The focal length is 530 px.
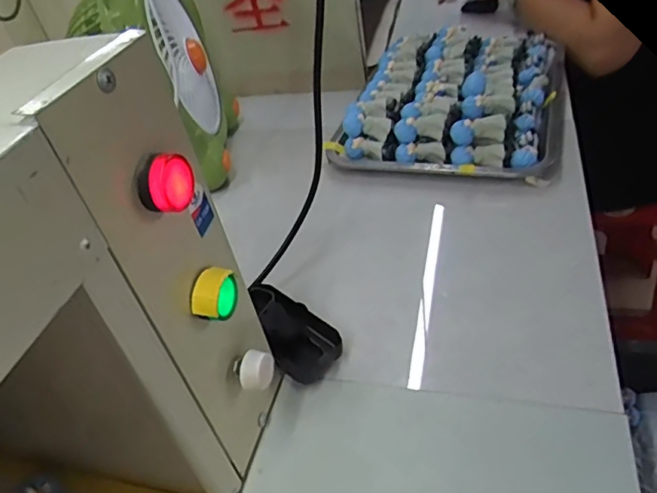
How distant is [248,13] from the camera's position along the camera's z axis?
0.735m

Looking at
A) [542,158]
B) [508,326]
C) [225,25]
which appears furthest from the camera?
[225,25]

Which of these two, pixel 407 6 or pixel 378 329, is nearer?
pixel 378 329

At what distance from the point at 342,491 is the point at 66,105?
0.945ft

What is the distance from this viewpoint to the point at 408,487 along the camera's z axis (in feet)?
1.142

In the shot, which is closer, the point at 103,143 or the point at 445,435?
the point at 103,143

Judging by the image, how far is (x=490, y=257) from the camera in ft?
1.623

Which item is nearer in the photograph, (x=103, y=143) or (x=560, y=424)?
(x=103, y=143)

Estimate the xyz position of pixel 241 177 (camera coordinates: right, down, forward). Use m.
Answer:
(-0.122, -0.097, 0.743)

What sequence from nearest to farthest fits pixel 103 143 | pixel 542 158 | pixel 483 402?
pixel 103 143 < pixel 483 402 < pixel 542 158

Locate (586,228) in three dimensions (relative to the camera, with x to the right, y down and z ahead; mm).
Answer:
(229, -16, 468)

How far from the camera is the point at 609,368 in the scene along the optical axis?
1.249 feet

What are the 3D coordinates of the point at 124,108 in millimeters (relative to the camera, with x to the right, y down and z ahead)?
(-92, -62, 239)

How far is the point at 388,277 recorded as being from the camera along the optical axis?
19.56 inches

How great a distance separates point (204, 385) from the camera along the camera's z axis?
0.311 meters

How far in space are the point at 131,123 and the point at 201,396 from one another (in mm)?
159

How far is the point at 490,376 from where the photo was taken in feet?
1.324

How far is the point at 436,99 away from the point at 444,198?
0.458 ft

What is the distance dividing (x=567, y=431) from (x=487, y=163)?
0.297 meters

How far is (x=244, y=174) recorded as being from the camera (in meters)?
0.741

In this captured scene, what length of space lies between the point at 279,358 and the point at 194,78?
0.363 metres

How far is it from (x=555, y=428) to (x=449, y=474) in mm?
79

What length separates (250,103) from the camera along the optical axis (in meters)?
0.753
